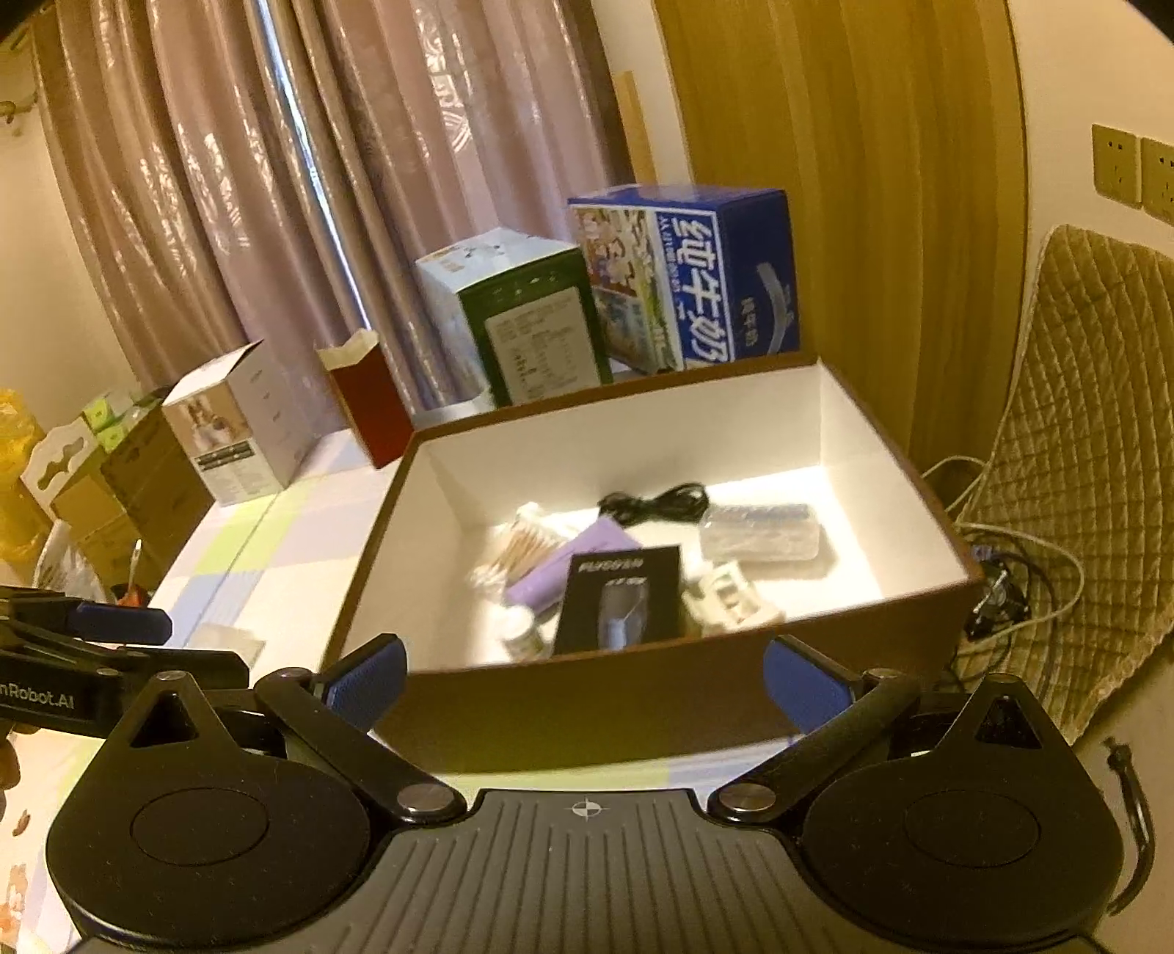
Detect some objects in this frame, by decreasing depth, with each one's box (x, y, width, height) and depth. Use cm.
brown cardboard box: [53, 407, 159, 182]; 104.4 cm
white product box: [164, 341, 152, 164]; 59.6 cm
blue milk carton box: [569, 185, 231, 189]; 49.7 cm
green white box: [417, 227, 194, 179]; 48.3 cm
black coiled cable: [598, 483, 111, 44]; 44.7 cm
purple package: [505, 517, 135, 97]; 40.6 cm
black product box: [553, 546, 132, 109]; 35.3 cm
white plastic part: [682, 562, 102, 74]; 34.5 cm
brown cardboard box: [325, 355, 657, 418]; 32.7 cm

